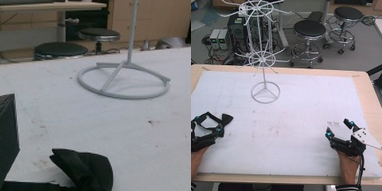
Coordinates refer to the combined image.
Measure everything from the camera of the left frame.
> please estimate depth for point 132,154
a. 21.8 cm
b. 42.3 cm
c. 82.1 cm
a. 21.8 cm
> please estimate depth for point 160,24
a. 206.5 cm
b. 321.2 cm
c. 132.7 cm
b. 321.2 cm
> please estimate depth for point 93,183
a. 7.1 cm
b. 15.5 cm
b. 15.5 cm
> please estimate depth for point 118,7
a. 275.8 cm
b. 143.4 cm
a. 275.8 cm
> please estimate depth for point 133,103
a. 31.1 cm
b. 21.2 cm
a. 31.1 cm
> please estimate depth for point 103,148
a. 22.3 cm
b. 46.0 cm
a. 22.3 cm
